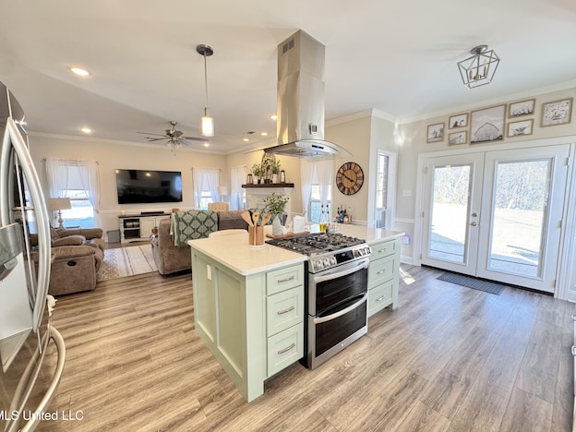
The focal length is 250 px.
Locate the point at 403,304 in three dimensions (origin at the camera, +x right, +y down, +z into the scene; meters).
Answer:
(1.48, 1.12, 3.14)

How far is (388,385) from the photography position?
1.86 metres

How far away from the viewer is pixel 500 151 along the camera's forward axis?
3624 millimetres

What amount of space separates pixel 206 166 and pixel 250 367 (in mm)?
7348

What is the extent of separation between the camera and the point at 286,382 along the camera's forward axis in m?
1.87

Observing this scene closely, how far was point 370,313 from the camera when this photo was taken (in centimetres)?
262

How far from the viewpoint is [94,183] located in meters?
6.33

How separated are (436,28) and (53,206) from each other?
719 centimetres

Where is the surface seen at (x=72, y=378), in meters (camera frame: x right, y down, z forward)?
(-1.64, 1.24, 1.88)

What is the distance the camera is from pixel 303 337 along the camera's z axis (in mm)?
1968

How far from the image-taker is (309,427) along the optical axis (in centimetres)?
152

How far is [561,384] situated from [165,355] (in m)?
3.15

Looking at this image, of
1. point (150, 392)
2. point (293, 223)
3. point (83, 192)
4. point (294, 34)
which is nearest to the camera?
point (150, 392)

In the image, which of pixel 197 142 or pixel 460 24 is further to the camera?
pixel 197 142

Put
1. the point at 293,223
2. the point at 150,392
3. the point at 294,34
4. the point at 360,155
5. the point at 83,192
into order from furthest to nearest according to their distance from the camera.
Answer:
1. the point at 83,192
2. the point at 360,155
3. the point at 293,223
4. the point at 294,34
5. the point at 150,392

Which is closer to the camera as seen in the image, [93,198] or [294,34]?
[294,34]

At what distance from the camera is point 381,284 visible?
2715mm

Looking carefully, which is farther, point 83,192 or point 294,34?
point 83,192

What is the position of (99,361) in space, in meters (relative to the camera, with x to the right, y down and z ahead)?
(-1.59, 1.22, 2.07)

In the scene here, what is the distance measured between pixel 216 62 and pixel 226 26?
619mm

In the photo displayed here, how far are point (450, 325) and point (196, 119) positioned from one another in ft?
16.7

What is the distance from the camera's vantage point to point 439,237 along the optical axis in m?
4.35

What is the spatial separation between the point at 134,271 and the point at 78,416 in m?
2.98
